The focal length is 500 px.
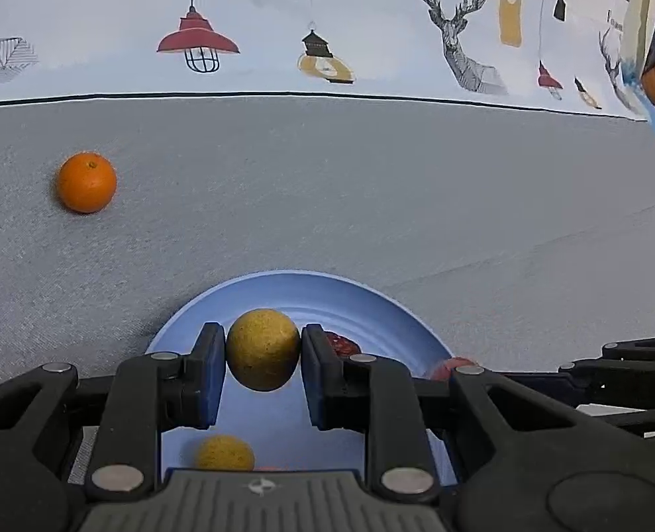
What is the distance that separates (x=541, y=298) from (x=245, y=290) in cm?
27.5

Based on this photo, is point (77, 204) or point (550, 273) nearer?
point (77, 204)

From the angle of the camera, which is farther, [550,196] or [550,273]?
[550,196]

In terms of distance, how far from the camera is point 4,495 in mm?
50

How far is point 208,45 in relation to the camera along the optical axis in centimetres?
41.8

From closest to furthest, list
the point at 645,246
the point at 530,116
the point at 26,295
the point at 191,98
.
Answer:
the point at 26,295 → the point at 191,98 → the point at 645,246 → the point at 530,116

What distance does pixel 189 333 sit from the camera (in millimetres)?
247

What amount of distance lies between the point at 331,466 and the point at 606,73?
1.073 metres

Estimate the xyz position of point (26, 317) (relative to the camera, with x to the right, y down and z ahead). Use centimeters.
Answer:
(-16.0, 3.2, 22.9)

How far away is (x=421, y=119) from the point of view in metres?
0.509

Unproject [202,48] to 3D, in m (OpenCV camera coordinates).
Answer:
(-0.113, -0.201, 0.414)

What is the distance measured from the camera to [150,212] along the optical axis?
30.5 centimetres

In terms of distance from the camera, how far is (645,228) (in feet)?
1.978

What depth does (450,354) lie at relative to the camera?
29.6cm

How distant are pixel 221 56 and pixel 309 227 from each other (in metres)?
0.200

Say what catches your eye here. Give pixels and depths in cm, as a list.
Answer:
- blue plate (387, 307): 30.3 cm
- round yellow fruit (264, 348): 14.1 cm

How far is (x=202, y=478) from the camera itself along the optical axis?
0.063 m

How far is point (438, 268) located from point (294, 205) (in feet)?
0.401
